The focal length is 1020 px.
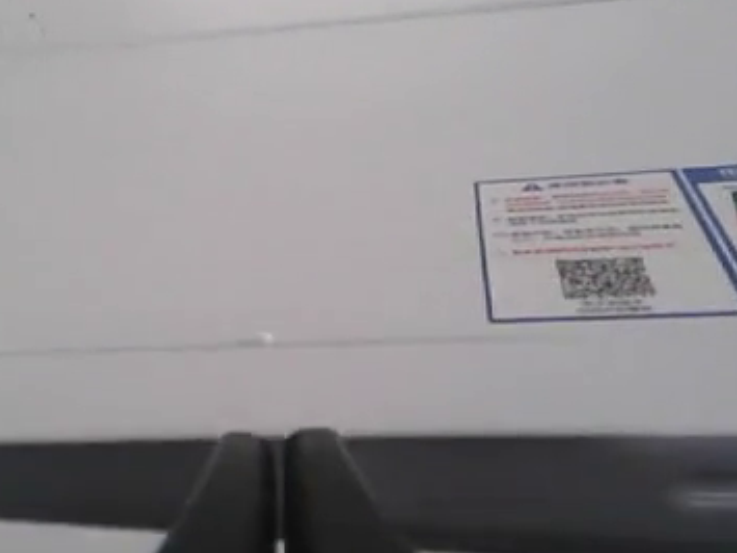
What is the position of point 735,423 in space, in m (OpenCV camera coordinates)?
(0.053, 0.021, 0.155)

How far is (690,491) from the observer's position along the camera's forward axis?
157mm

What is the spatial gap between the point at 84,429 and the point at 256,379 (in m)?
0.030

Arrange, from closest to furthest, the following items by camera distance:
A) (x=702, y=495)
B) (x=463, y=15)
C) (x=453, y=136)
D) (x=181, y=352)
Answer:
(x=702, y=495) → (x=181, y=352) → (x=453, y=136) → (x=463, y=15)

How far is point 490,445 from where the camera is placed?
16.2 cm

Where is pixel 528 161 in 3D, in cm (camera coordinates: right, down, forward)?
(3.9, -2.8, 25.3)

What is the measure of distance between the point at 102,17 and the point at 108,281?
0.257 m

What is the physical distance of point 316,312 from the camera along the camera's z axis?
196mm

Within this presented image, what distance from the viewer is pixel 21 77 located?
15.57 inches

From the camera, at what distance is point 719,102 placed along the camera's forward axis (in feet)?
0.902

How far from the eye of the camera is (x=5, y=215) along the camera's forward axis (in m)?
0.261

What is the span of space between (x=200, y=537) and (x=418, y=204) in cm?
15.4

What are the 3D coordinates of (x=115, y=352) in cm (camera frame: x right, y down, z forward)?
(-4.8, 1.4, 19.1)

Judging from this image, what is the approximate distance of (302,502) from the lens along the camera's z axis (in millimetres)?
97

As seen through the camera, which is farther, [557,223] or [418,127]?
[418,127]

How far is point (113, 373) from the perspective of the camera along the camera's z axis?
0.184 meters

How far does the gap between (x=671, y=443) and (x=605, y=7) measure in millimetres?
263

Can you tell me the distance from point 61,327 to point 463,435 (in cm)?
8.7

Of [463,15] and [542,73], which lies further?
[463,15]

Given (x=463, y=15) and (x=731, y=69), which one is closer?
(x=731, y=69)

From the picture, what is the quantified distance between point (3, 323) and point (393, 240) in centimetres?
8.4

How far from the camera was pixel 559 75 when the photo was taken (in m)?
0.313

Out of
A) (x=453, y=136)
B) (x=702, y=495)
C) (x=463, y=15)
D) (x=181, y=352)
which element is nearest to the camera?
(x=702, y=495)
